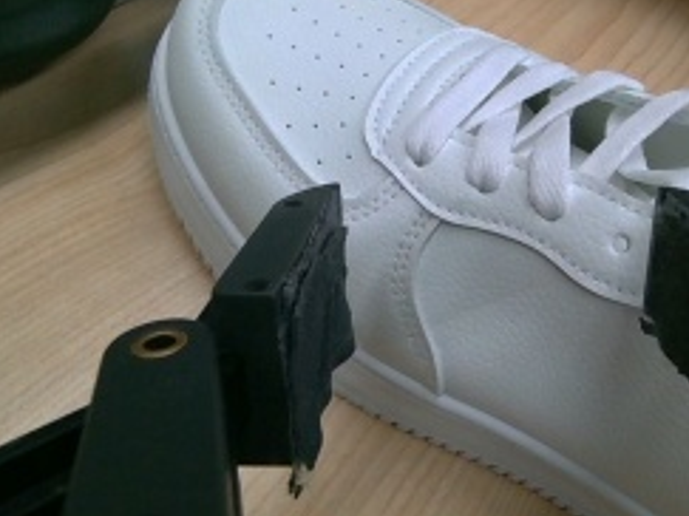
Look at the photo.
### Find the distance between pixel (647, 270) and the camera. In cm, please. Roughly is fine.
10 centimeters

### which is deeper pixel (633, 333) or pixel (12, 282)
Pixel (12, 282)

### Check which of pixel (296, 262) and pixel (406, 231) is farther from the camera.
Pixel (406, 231)

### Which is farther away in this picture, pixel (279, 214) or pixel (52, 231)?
Pixel (52, 231)

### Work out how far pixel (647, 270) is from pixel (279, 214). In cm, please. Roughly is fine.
6 centimeters

